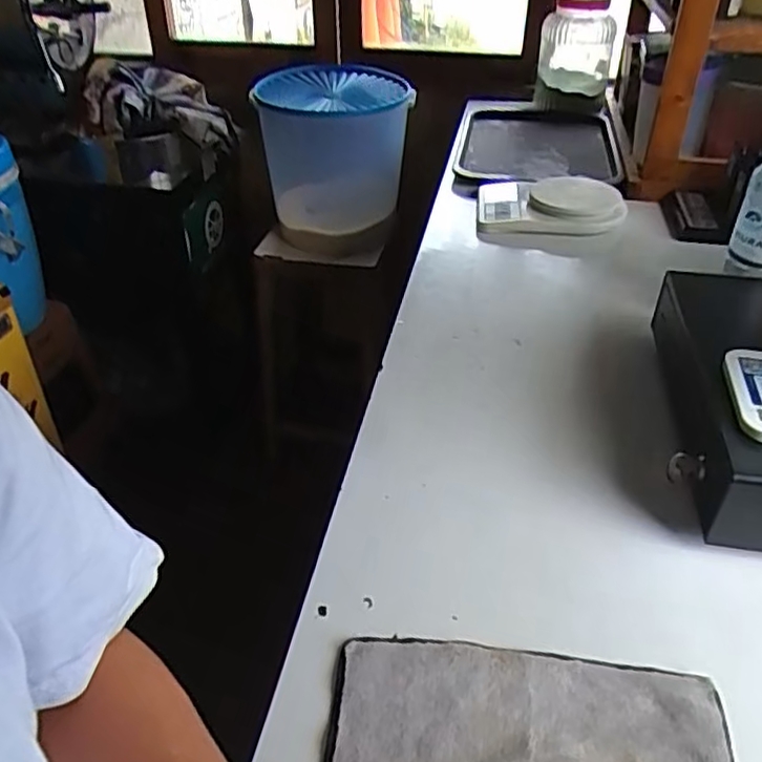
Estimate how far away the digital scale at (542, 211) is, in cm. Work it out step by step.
Opposite edges: (475, 214), (628, 214)
True span: about 24.7 cm
Span in the image = 628 - 475 = 153 px
Focal length: about 690 px
Distance = focal length * true span / span in the image = 690 * 24.7 / 153 = 111.4 cm
